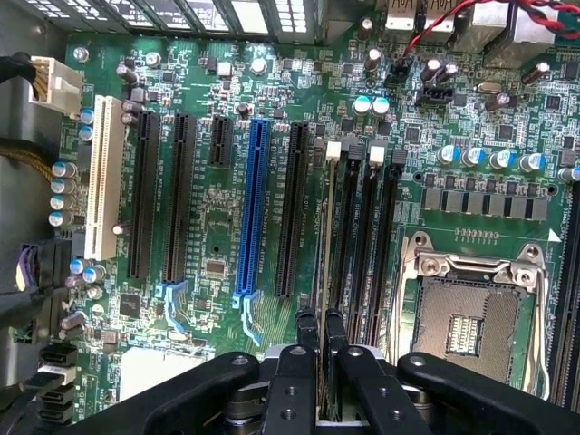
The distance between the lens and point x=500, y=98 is 16.8 cm.
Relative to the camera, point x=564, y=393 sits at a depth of 18.0 cm.
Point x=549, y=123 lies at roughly 17.7 cm from the camera.
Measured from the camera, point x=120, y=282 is 20.2 cm away.
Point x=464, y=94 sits 17.9 cm from the camera.
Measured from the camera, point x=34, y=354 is 20.3 cm away.
